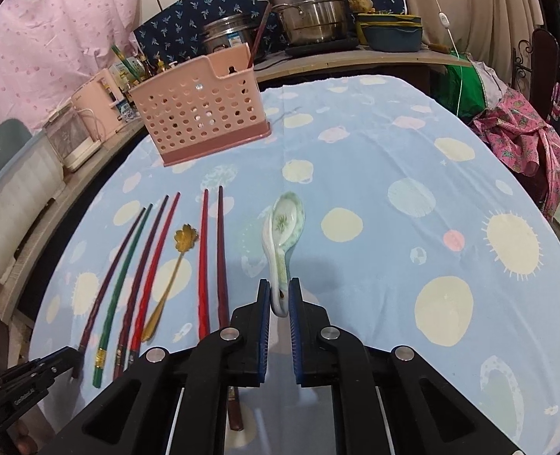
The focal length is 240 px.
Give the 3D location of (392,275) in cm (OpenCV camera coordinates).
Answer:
(7.7, 3.3, 14.9)

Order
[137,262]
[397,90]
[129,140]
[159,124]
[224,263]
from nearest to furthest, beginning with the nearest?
1. [224,263]
2. [137,262]
3. [159,124]
4. [397,90]
5. [129,140]

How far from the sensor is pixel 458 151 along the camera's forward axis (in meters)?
0.211

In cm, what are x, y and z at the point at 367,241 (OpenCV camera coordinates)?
(6.6, 1.0, 17.3)

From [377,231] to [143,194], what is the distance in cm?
32.1

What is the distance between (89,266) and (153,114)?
9.27 inches

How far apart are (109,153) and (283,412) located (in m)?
0.651

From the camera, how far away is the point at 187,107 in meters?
0.291

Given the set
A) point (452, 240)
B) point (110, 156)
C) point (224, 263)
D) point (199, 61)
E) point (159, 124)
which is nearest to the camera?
point (452, 240)

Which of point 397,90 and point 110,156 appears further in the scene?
point 110,156

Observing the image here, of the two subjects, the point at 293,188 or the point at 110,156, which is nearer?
the point at 293,188

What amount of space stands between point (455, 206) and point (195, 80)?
0.335 m

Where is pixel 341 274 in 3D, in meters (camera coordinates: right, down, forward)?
(0.042, 0.032, 0.161)

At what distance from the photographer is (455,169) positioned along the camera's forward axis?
7.66 inches

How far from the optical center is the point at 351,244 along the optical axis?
17.5cm

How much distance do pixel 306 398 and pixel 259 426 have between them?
33mm

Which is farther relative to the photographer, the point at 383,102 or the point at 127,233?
the point at 383,102

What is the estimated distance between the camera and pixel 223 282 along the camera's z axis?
182mm

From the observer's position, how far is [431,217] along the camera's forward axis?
0.554 feet

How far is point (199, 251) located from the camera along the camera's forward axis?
21.1cm

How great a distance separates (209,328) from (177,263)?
0.079 metres

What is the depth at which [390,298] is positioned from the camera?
13.9 centimetres

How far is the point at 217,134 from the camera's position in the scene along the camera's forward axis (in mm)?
326
